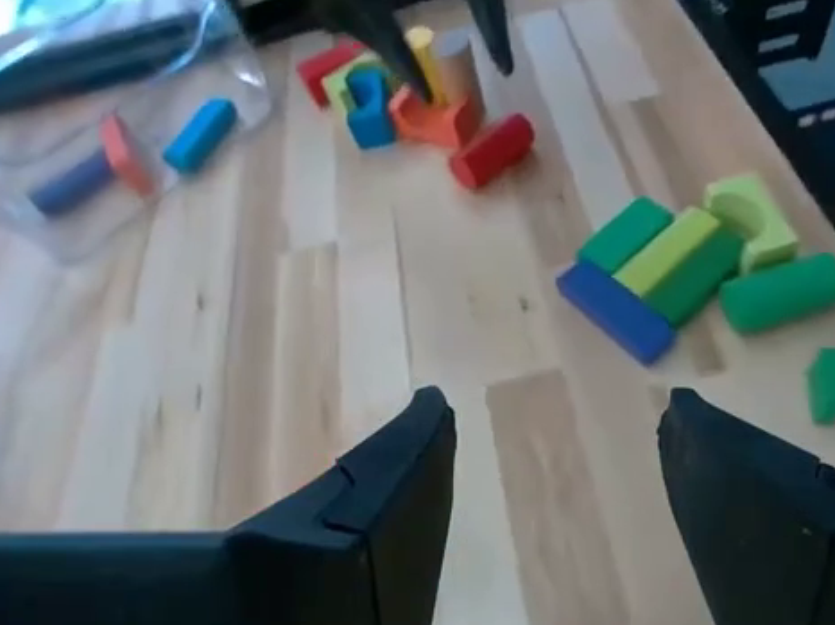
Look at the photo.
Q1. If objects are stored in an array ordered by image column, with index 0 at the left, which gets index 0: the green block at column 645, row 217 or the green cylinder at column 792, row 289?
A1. the green block

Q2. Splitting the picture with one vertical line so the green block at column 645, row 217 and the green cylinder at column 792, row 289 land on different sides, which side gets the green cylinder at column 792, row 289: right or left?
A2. right

